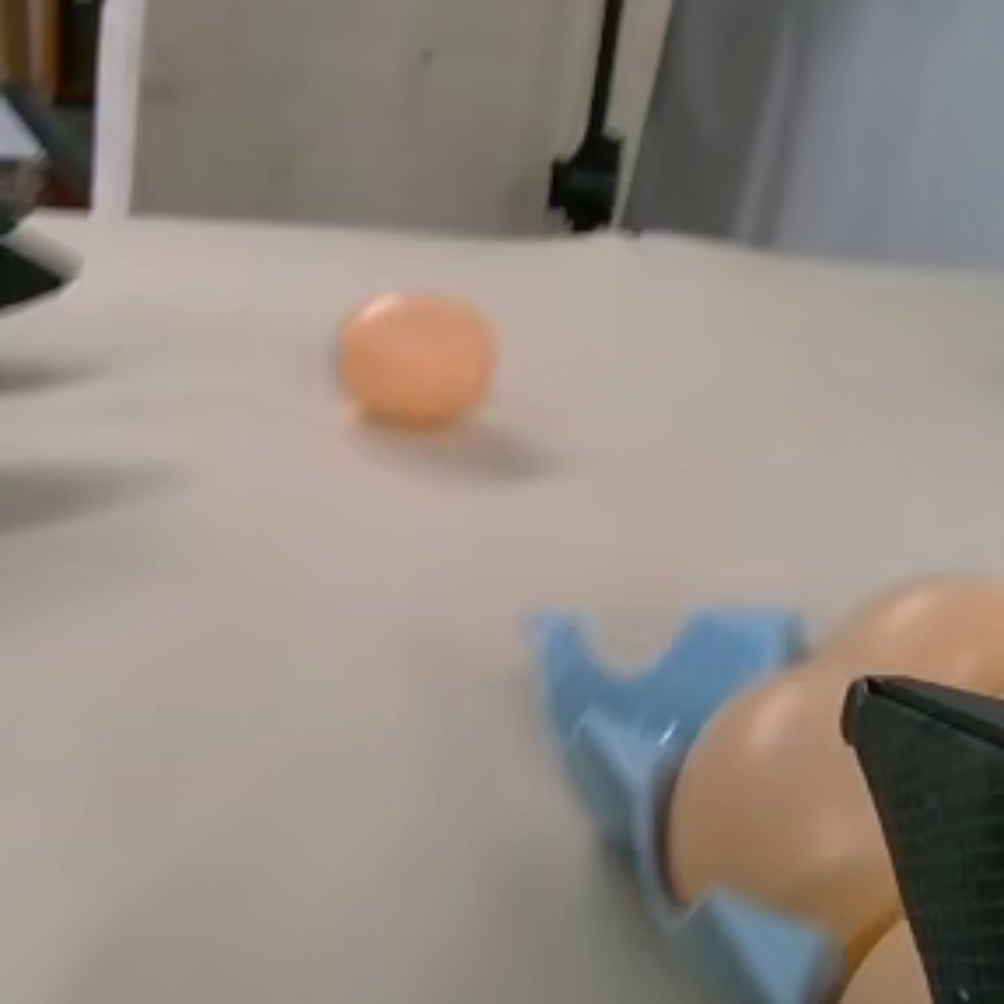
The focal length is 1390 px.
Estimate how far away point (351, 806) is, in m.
0.253
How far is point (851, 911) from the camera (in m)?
0.190
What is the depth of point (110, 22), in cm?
110.0
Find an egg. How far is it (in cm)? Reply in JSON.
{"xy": [421, 351], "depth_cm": 41.4}
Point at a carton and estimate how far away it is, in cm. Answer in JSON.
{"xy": [634, 680], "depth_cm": 26.4}
